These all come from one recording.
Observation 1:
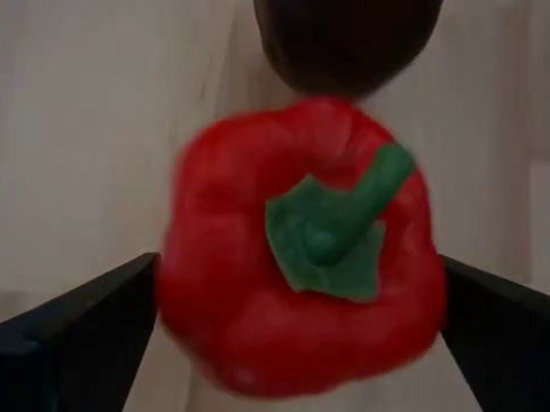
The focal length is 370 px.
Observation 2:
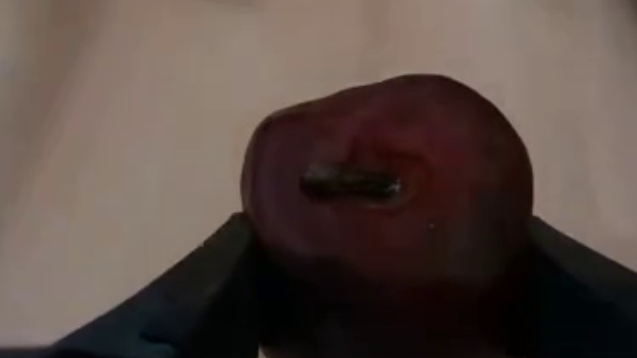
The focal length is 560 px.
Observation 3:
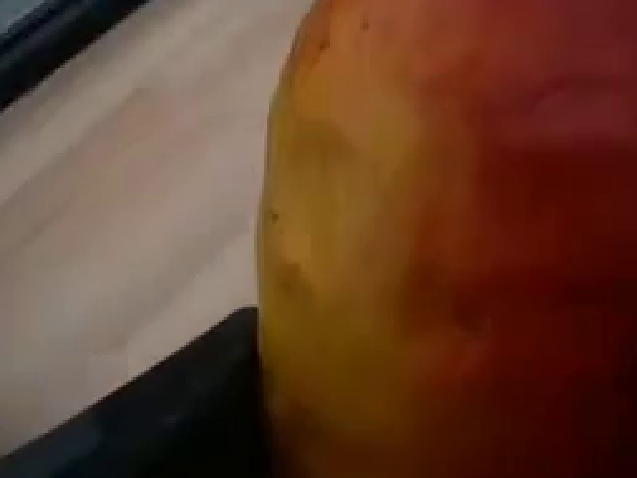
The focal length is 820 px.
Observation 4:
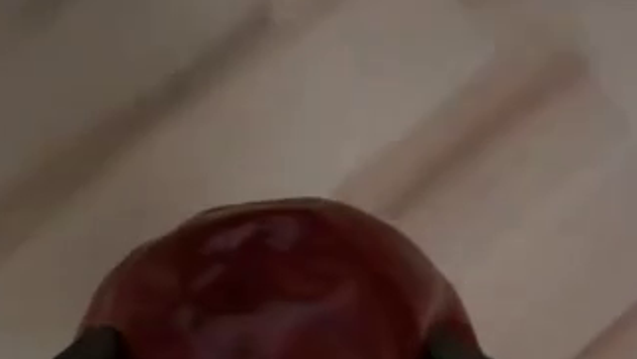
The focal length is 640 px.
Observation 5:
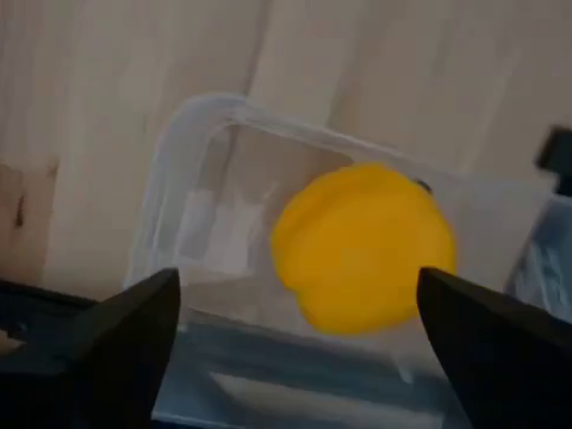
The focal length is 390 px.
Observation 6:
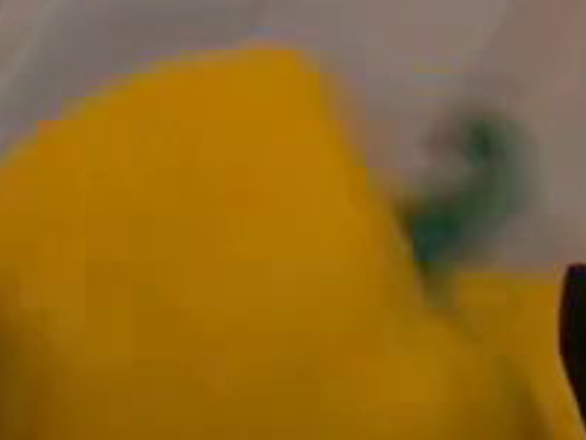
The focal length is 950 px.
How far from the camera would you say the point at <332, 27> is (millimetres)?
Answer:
217 mm
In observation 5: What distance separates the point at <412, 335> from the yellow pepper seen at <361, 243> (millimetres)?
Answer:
127 mm
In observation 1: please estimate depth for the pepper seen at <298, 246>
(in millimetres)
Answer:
79 mm
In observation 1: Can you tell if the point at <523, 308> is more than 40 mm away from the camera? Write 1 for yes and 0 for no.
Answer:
1
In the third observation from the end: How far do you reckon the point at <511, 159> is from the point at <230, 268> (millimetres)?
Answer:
136 mm
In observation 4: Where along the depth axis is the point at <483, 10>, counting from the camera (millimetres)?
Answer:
205 mm
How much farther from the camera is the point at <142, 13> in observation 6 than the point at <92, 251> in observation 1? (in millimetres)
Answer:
62 mm
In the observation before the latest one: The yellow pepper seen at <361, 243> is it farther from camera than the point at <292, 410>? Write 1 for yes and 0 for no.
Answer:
0
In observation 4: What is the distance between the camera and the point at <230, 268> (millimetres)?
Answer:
92 mm
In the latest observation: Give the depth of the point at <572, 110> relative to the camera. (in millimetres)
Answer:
228 mm
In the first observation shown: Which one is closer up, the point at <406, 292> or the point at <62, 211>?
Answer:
The point at <406, 292>
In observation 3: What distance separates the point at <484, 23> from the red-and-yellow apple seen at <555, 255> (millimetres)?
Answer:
22 mm
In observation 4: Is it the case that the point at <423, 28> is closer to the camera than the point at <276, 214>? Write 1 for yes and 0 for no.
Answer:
0
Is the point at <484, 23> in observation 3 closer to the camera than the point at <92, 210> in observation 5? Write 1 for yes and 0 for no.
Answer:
1
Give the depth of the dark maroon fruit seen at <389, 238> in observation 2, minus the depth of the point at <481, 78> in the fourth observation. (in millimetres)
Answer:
-116 mm
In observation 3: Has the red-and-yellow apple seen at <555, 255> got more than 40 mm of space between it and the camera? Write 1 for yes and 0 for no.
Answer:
1
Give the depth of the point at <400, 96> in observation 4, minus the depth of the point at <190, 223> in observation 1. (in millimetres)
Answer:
116 mm
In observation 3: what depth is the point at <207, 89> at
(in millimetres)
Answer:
394 mm
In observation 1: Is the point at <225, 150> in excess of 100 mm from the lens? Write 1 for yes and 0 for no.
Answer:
0
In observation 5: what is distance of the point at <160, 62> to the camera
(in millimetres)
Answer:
202 mm
